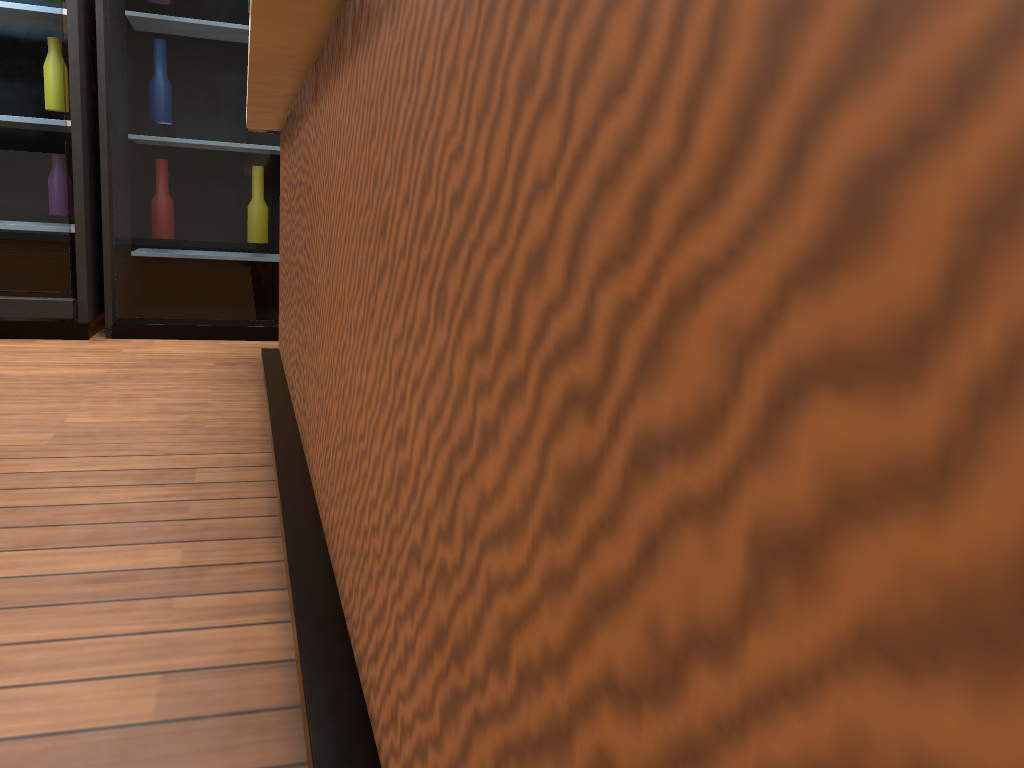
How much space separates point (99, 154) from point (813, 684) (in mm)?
4469

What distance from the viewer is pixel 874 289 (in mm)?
200

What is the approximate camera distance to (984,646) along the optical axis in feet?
0.557

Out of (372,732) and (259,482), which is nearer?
(372,732)

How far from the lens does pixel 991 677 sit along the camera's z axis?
168 millimetres

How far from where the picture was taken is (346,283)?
122.0 centimetres

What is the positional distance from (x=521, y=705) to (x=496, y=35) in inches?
14.87

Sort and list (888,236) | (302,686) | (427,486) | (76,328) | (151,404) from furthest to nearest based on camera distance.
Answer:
(76,328) > (151,404) > (302,686) > (427,486) > (888,236)

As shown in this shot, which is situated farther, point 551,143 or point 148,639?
point 148,639

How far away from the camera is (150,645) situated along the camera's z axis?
122.8cm

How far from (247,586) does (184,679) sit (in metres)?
0.295

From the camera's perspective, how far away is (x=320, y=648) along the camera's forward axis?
115.0 centimetres

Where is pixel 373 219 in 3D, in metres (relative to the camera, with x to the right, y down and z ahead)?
(-0.157, -0.187, 0.967)

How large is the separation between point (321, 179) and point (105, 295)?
261.0 centimetres

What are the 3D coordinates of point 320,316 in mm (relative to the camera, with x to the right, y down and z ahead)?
(-367, -129, 1630)

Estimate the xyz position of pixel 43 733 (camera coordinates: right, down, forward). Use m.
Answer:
(-0.558, 0.416, 1.014)

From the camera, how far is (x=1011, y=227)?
164 millimetres

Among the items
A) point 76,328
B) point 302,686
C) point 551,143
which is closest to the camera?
point 551,143

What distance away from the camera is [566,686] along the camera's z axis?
1.278 feet

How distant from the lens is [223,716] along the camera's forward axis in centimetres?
106.9

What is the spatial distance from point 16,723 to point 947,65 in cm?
119.6

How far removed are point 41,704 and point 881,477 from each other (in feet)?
3.837

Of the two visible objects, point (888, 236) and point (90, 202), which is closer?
point (888, 236)
